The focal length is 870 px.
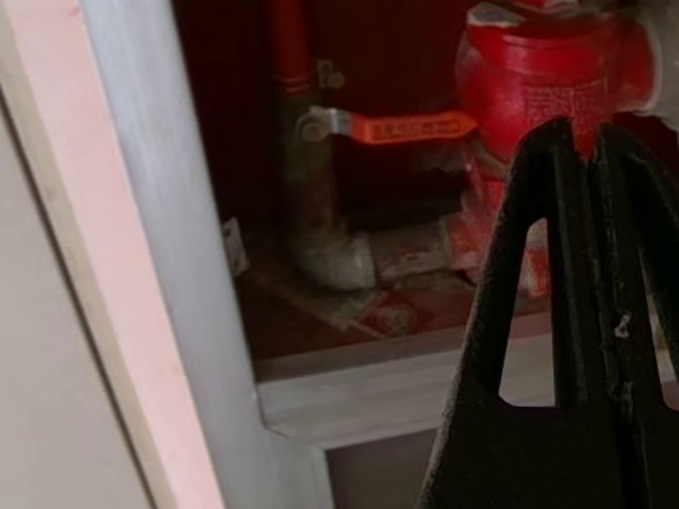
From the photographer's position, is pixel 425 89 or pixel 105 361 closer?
pixel 425 89

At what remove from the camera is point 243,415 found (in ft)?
1.98

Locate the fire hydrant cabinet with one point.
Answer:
(90, 89)

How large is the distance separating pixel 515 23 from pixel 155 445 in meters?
0.62

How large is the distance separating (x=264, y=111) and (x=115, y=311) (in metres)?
0.29

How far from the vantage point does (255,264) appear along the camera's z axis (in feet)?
2.20

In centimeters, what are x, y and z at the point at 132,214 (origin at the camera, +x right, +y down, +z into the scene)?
(-15.6, -3.3, 72.5)

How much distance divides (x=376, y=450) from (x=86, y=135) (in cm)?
31.0

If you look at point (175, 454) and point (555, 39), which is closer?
point (555, 39)

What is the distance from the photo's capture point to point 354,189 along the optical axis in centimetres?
66.2

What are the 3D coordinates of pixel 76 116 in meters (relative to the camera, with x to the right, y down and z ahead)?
(-0.184, -0.101, 0.667)

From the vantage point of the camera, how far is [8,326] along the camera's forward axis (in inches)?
32.57

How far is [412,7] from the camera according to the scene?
60.2 centimetres

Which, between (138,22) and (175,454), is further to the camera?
(175,454)

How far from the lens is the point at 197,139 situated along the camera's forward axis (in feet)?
1.50

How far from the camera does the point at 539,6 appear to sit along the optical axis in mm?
503

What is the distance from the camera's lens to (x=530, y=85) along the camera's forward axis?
510mm

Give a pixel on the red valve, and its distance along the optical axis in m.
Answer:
(539,70), 0.504 m

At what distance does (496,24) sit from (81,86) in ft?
0.99
